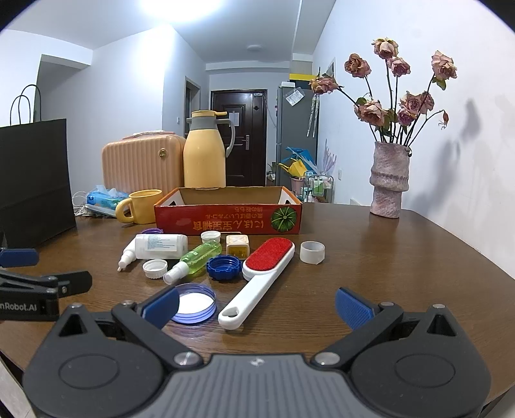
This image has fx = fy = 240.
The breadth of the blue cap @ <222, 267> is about 5.4 cm.
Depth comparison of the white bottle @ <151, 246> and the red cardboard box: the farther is the red cardboard box.
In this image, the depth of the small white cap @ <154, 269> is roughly 35.6 cm.
